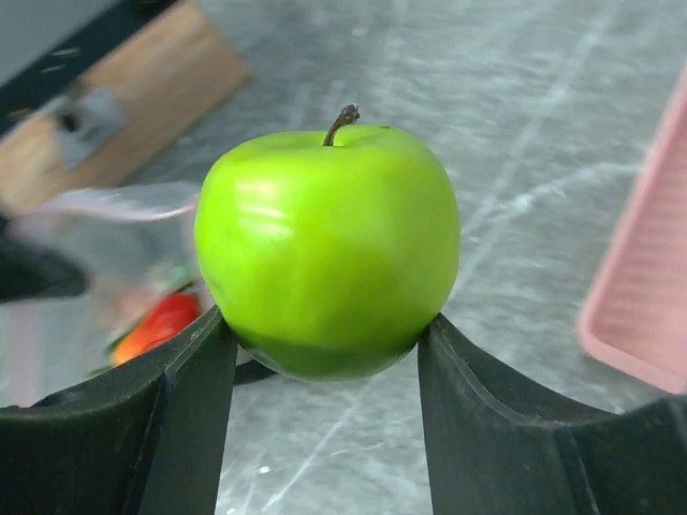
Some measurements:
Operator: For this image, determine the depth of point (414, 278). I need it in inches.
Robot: It's 4.4 inches away.
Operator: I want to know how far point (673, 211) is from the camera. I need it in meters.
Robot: Depth: 0.371 meters.
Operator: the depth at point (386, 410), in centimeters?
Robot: It's about 39.5 centimeters away.
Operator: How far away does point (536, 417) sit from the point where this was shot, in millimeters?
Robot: 62 millimeters, roughly.
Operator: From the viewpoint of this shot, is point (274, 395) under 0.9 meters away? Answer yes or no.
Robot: yes
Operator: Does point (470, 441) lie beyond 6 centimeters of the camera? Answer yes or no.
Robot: yes
